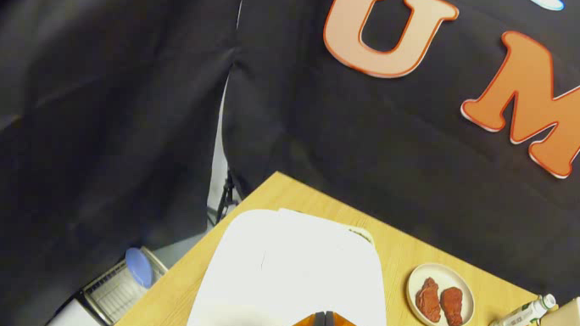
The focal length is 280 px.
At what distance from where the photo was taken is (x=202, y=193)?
3.960 feet

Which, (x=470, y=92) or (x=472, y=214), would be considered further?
(x=472, y=214)

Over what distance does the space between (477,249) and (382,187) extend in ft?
1.26

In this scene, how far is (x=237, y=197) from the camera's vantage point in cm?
125.9

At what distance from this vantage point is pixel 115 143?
61.5cm

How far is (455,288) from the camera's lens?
509 mm

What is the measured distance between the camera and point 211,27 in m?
0.72

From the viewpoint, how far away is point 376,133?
71.2 cm

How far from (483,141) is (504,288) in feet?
1.70

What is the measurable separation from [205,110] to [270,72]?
272 millimetres

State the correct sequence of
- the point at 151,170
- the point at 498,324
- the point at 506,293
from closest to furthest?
the point at 498,324 → the point at 506,293 → the point at 151,170

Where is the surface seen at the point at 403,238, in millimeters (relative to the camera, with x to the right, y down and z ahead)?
(321, 239, 691)

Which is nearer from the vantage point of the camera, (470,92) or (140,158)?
(470,92)

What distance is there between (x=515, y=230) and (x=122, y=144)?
1128mm

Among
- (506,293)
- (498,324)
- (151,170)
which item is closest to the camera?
(498,324)

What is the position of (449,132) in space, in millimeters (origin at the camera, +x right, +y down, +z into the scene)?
(389, -103, 588)

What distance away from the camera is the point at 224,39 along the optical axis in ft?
2.64

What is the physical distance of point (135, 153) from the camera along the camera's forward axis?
71.0cm

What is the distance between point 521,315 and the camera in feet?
1.08

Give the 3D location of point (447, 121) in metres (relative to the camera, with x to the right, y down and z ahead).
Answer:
(0.379, -0.131, 0.583)

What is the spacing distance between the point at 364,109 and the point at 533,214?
0.58 m

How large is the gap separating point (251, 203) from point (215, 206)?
734mm
